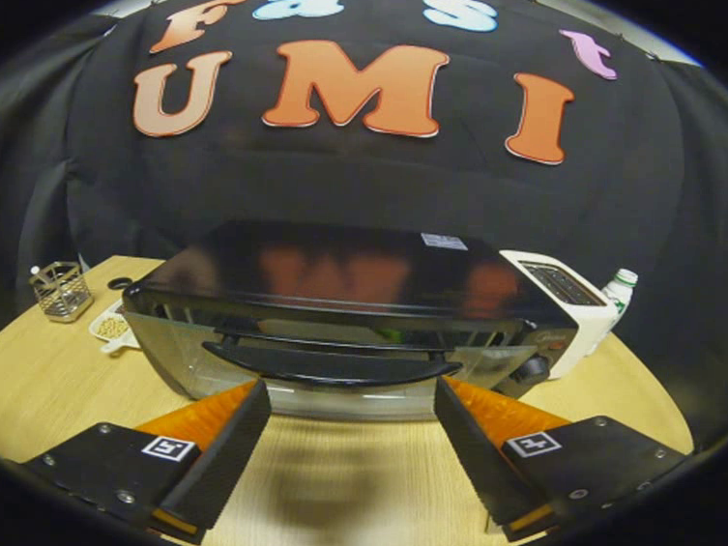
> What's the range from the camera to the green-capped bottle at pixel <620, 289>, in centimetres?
Roughly 36.1 cm.
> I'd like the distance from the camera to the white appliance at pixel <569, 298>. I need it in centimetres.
Roughly 34.8 cm.
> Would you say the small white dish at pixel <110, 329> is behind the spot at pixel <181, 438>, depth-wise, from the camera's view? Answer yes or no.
Yes.
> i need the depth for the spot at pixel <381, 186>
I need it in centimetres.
Roughly 69.8 cm.
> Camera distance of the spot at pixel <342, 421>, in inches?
Roughly 12.3 in.
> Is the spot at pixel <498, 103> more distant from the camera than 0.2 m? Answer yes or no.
Yes.
